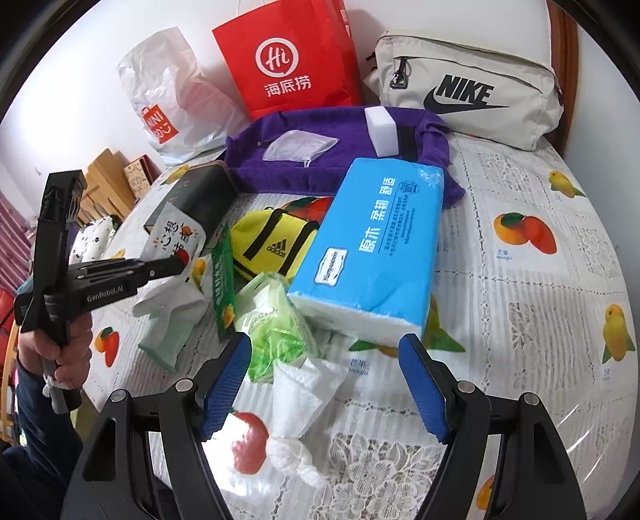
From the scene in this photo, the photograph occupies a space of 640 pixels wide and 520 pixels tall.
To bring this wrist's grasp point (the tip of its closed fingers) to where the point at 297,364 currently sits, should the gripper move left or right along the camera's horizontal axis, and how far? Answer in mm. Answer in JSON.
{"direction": "left", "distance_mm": 19}

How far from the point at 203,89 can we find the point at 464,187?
1.681 feet

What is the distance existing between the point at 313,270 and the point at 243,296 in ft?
0.224

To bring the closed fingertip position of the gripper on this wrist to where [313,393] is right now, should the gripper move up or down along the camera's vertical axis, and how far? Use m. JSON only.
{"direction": "down", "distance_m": 0.038}

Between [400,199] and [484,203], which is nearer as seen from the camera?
[400,199]

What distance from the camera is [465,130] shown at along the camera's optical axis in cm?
30.8

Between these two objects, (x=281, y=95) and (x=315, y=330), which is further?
(x=281, y=95)

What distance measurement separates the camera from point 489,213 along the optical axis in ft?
0.718

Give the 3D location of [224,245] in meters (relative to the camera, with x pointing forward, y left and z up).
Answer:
(0.233, 0.101, 0.027)

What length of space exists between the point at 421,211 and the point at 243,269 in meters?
0.168

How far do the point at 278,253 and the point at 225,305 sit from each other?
0.233 feet

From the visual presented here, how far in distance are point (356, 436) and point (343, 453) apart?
0.62 inches

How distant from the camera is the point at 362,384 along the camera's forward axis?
0.532 ft

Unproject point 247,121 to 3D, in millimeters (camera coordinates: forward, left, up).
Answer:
(464, 178, 344)

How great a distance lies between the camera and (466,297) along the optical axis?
0.180 metres

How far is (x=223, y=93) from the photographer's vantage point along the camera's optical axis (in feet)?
1.401

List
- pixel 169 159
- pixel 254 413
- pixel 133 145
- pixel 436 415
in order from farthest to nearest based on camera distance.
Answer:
pixel 133 145 > pixel 169 159 > pixel 254 413 > pixel 436 415

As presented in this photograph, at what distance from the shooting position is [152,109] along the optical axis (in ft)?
1.077

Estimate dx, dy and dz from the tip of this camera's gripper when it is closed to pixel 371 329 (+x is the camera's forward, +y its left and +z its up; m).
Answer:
(0.024, -0.029, 0.000)

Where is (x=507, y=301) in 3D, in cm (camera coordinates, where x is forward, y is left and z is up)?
(16.7, -15.5, -2.4)

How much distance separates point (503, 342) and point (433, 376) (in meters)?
0.123

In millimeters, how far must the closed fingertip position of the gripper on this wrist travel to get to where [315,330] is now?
66

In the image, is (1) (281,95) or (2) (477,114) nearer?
(2) (477,114)

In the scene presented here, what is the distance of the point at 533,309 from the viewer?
0.507 feet

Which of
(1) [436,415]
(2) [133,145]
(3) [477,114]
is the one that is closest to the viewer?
(1) [436,415]

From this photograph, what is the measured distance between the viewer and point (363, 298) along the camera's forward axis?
0.460 feet

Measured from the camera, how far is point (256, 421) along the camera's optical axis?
0.161m
